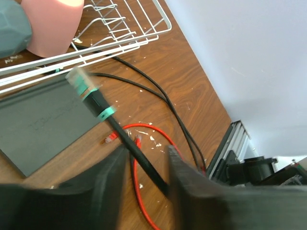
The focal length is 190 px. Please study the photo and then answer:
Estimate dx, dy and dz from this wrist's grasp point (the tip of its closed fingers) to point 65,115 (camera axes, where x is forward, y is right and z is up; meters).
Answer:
(0.140, -0.133, 0.026)

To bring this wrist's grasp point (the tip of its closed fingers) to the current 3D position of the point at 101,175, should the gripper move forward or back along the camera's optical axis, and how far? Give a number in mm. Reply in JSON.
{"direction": "back", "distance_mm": 66}

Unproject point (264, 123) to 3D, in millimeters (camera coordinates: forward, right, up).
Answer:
(752, 438, -28)

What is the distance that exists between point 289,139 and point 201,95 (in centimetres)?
40.8

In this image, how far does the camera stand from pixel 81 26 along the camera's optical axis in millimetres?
383

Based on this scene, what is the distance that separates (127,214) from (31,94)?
252mm

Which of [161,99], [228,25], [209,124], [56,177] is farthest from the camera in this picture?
[228,25]

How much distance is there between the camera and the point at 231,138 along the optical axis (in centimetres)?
70.0

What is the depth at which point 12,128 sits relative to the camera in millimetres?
236

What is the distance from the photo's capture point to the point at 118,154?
0.373ft

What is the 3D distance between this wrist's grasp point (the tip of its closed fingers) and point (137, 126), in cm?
26.6

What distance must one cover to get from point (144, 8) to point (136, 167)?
48.8 centimetres

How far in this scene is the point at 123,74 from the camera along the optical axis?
1.415 feet

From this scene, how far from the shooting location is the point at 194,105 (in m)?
0.599

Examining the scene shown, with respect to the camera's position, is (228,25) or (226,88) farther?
(226,88)

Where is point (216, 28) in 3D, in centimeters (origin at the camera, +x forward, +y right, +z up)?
(70.0, 22.5, 33.1)

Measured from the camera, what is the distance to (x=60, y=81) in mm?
299

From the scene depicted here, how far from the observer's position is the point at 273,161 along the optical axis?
18.85 inches

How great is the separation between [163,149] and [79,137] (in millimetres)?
206

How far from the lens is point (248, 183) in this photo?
0.520 metres

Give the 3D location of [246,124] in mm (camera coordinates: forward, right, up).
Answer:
(792, 384, -31)

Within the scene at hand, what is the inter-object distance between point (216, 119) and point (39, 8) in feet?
1.931

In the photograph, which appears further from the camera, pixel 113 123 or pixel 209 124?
pixel 209 124

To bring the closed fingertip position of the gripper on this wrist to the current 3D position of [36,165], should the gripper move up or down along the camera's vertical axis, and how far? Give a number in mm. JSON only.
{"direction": "down", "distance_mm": 40}

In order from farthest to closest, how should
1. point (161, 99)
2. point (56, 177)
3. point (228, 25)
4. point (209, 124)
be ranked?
point (228, 25), point (209, 124), point (161, 99), point (56, 177)

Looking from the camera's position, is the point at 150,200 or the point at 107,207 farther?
the point at 150,200

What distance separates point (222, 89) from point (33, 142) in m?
0.712
